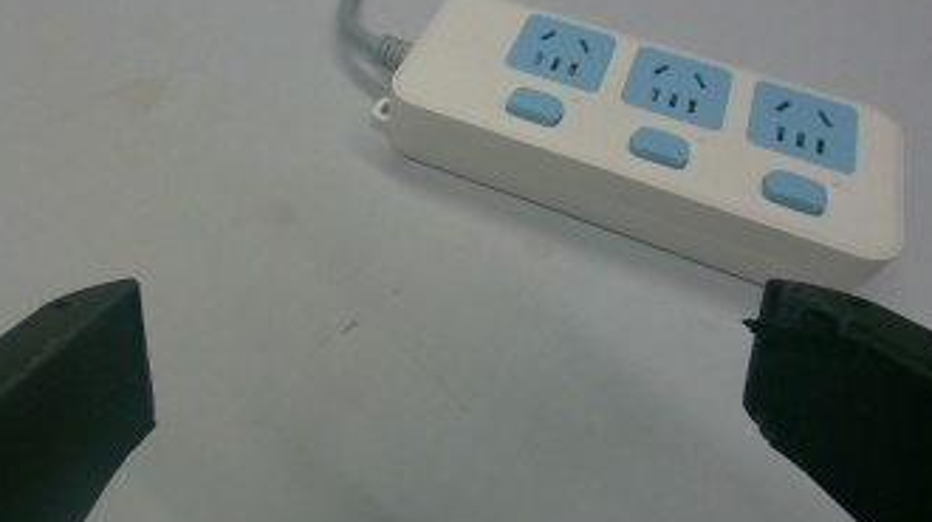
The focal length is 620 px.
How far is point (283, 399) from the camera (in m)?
0.180
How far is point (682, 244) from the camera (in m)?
0.205
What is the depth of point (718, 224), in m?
0.192
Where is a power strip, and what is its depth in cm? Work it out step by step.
Position in the image: (738, 170)
Edge pixels: (397, 71), (901, 220)
Size in the image = √((901 - 397)² + (220 - 71)²) = 526 px
Physical size ≈ 16.5 cm
Depth = focal length × physical size / size in the image = 620 × 16.5 / 526 = 19.4 cm
